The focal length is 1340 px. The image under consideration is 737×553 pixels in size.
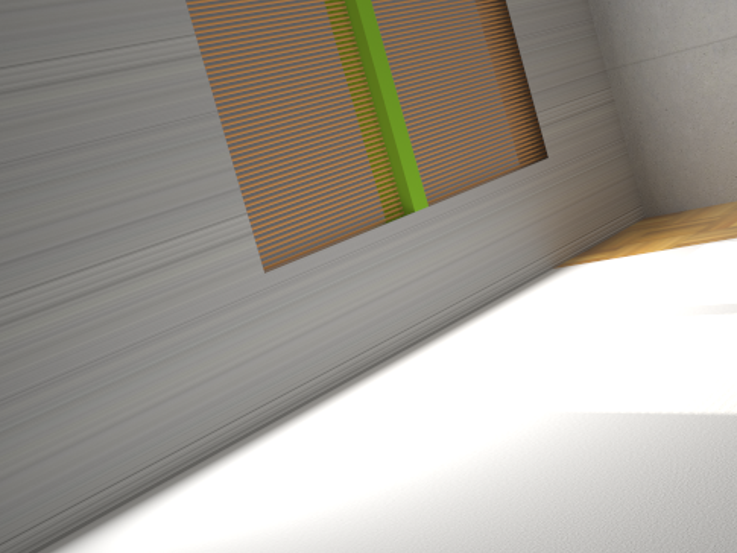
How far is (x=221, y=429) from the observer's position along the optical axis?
6.09 m

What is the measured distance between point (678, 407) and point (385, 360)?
257 cm

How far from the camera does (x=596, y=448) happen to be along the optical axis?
447cm

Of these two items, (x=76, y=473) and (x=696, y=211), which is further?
(x=696, y=211)

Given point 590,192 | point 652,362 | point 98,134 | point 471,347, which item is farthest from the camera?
point 590,192

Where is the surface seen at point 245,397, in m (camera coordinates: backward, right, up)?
(-6.23, -0.56, -0.55)

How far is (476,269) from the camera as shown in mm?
7776

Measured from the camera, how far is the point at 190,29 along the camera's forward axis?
6.27 metres

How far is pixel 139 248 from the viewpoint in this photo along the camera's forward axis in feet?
19.2

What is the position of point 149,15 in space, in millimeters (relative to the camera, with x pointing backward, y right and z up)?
(-6086, -986, 1179)

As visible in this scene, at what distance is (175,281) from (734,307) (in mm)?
2479

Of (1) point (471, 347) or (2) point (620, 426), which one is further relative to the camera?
(1) point (471, 347)

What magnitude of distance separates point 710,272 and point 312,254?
2.05m

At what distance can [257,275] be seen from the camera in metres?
6.39

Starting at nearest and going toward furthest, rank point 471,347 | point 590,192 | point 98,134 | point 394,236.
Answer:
point 98,134, point 471,347, point 394,236, point 590,192

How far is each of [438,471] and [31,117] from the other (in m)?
2.22

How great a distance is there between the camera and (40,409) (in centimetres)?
538

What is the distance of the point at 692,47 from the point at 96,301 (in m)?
4.92

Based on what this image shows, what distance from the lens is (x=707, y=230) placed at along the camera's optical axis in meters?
8.18

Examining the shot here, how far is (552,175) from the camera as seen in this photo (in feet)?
28.1

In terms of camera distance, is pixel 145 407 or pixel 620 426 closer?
pixel 620 426

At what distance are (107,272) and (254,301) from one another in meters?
0.86

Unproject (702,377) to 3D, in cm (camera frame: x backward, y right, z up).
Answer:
(-494, 124, -38)
